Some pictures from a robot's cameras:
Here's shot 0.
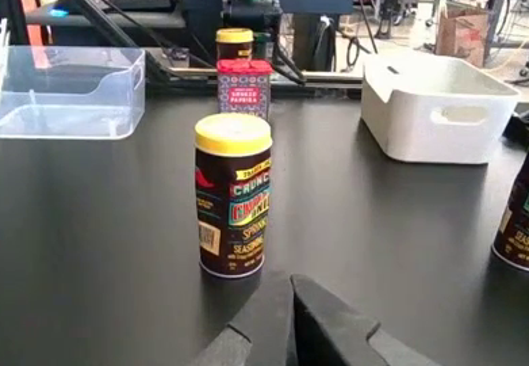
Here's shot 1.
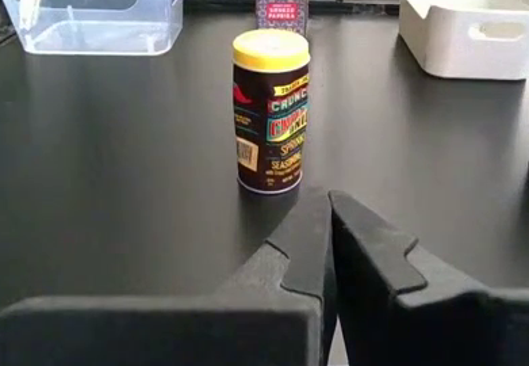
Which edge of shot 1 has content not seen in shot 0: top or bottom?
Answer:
bottom
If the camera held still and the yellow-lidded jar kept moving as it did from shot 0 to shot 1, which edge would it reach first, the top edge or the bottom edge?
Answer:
the top edge
